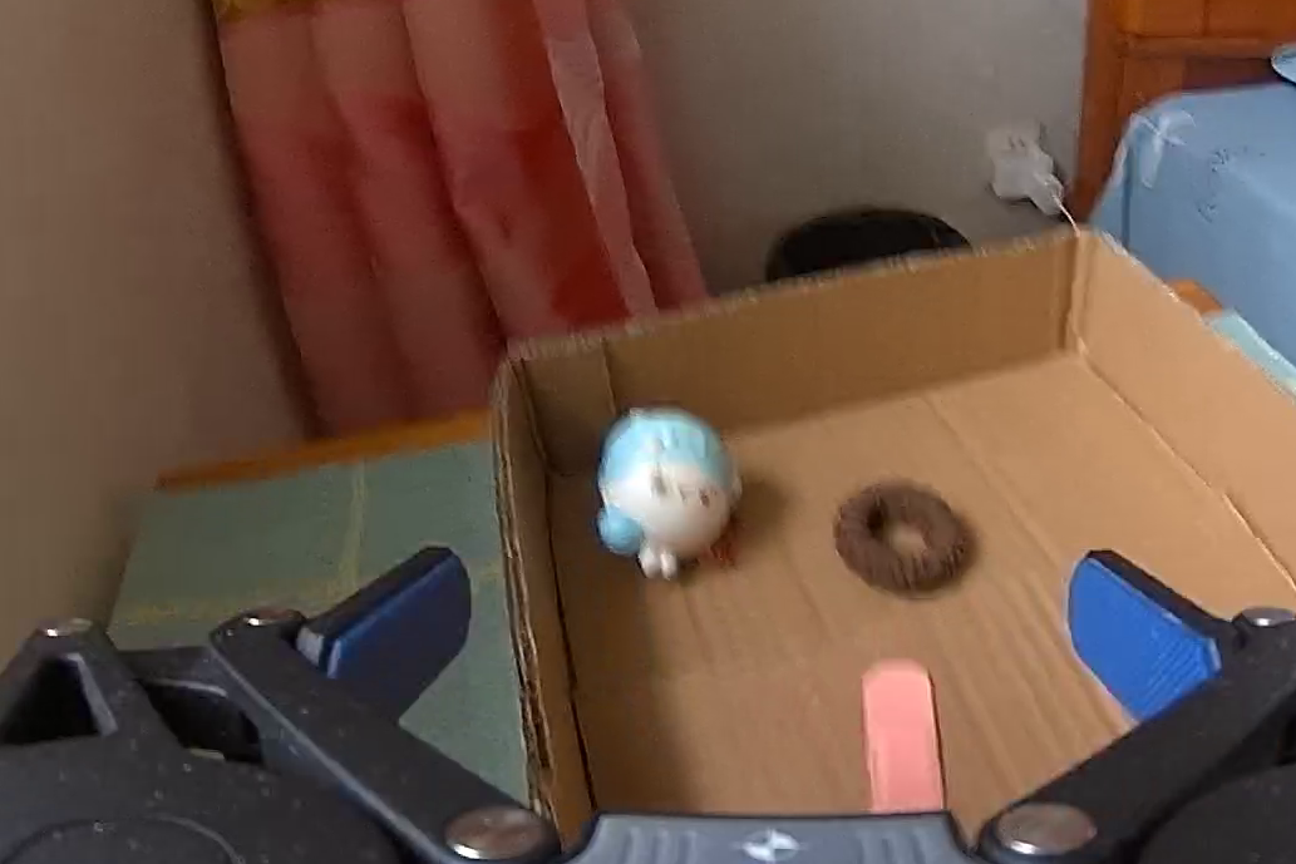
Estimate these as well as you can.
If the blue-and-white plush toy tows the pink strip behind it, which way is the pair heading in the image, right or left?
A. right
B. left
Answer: B. left
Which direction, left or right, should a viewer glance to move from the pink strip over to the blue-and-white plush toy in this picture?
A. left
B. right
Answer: A. left
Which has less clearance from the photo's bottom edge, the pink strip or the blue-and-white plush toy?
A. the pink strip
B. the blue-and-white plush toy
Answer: A. the pink strip
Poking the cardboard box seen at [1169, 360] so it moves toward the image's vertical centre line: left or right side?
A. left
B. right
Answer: B. right
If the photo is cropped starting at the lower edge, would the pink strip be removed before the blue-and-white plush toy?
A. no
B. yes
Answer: B. yes
